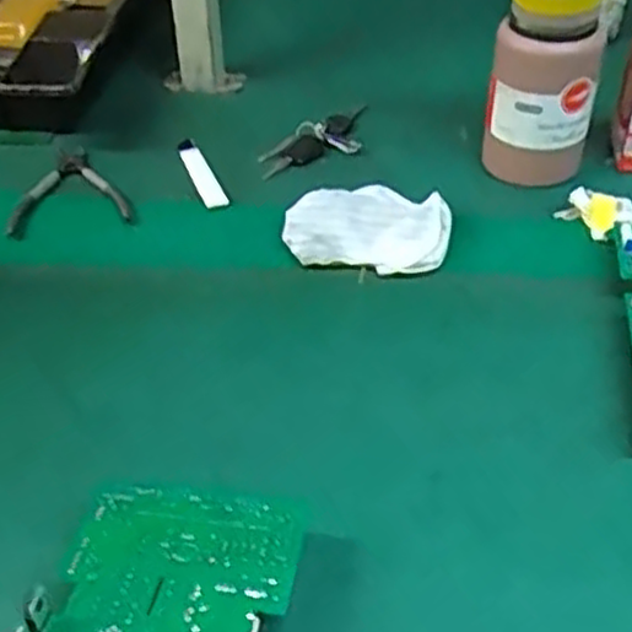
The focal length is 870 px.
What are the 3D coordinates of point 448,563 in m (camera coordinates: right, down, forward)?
(0.075, 0.140, 0.497)

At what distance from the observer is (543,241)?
0.72 metres

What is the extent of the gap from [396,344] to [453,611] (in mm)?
214

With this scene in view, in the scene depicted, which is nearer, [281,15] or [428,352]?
[428,352]

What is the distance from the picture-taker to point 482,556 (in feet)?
1.64

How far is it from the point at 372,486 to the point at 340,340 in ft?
0.45

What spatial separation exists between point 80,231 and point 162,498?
1.034 feet

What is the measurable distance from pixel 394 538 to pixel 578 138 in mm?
424

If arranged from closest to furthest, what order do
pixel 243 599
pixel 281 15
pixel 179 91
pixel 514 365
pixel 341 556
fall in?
pixel 243 599 < pixel 341 556 < pixel 514 365 < pixel 179 91 < pixel 281 15

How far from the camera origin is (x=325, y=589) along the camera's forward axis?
0.48m

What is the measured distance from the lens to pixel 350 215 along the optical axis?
28.38 inches

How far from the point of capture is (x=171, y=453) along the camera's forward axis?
547 mm

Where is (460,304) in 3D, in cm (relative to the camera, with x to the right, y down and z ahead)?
(11.0, -0.9, 66.9)

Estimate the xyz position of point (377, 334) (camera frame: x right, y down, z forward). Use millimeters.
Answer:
(45, 13, 644)

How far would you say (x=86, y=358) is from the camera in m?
0.62

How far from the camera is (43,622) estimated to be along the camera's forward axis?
0.42 meters

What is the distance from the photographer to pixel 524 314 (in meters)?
0.66

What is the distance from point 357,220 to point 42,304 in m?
0.26

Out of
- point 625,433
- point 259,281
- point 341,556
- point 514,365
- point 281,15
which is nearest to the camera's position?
point 341,556

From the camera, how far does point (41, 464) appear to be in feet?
1.78

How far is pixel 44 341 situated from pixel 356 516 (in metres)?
0.27

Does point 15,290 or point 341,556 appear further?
point 15,290
